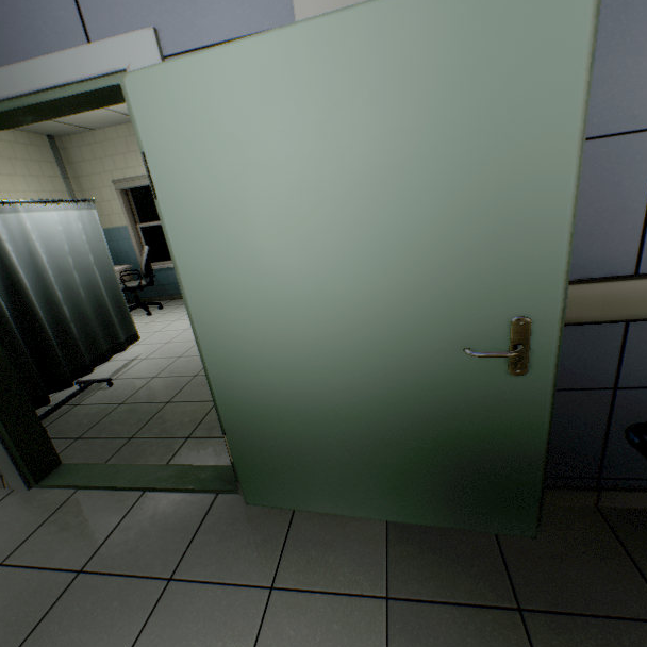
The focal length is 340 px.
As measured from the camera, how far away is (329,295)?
4.33 feet

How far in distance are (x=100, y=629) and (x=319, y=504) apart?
1.03m

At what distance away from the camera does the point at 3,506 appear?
2195mm

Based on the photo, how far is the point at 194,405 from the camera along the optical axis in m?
3.04

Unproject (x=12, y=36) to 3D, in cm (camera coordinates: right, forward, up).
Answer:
(-119, 134, 110)

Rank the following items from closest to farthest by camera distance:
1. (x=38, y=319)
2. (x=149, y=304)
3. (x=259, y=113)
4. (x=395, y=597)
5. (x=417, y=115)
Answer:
(x=417, y=115) → (x=259, y=113) → (x=395, y=597) → (x=38, y=319) → (x=149, y=304)

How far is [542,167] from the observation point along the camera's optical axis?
1.00 m

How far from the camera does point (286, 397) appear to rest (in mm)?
1552

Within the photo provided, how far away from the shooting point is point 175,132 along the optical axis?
4.09ft

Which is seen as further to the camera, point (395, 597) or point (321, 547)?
point (321, 547)

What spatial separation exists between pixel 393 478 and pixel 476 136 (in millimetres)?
1394

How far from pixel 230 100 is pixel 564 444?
197 cm

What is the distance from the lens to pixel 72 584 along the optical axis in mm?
1628

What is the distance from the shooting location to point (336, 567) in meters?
1.52

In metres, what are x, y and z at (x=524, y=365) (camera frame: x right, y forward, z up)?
(0.72, 1.21, -0.15)

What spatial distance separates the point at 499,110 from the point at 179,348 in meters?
4.34

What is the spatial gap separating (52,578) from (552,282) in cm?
256

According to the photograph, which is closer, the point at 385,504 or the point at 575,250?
the point at 575,250

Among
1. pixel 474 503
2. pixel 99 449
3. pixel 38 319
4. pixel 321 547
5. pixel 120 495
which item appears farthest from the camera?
pixel 38 319

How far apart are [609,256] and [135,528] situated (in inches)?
102

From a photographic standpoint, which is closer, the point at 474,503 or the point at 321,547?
the point at 474,503

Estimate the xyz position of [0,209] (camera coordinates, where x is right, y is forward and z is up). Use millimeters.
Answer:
(-2699, 2896, 953)

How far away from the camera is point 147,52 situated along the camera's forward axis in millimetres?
1250
